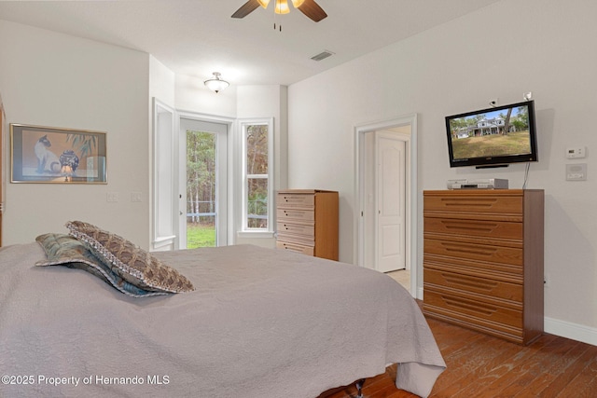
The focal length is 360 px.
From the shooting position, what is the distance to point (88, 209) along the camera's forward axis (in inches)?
160

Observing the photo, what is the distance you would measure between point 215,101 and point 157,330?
4.87 meters

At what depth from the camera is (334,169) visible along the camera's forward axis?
502 cm

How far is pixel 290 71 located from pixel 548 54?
312cm

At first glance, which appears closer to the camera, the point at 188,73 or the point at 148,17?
the point at 148,17

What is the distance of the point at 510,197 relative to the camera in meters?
2.78

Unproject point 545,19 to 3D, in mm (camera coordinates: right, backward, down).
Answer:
(2063, -2973, -1505)

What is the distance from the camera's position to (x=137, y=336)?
3.76 ft

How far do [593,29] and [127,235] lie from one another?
195 inches

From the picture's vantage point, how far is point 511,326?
2766 mm

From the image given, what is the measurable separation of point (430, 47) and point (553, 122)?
4.91 feet

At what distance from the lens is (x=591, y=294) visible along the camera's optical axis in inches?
108

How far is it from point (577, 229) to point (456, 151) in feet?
3.85

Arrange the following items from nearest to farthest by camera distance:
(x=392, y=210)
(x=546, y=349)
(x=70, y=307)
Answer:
(x=70, y=307) → (x=546, y=349) → (x=392, y=210)

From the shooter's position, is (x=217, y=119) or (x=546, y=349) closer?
(x=546, y=349)

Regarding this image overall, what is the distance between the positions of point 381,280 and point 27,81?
4.13 metres

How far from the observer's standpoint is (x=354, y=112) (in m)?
4.68

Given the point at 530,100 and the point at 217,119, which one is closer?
the point at 530,100

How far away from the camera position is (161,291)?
1388 mm

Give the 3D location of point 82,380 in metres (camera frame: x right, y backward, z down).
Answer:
(-0.64, -1.05, 0.54)

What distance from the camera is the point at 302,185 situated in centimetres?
554

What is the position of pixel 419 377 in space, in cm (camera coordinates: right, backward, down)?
(66, -193, 97)

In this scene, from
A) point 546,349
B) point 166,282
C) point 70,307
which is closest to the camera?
point 70,307
